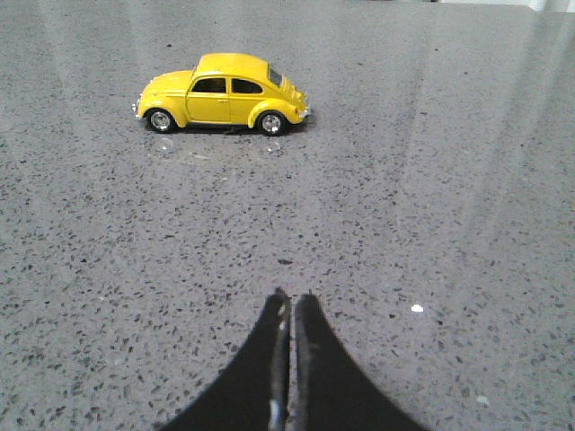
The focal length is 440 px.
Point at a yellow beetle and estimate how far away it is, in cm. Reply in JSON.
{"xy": [232, 89], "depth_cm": 26.6}
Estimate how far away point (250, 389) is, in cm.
7.3
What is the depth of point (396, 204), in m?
0.23
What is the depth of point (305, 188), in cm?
23.6
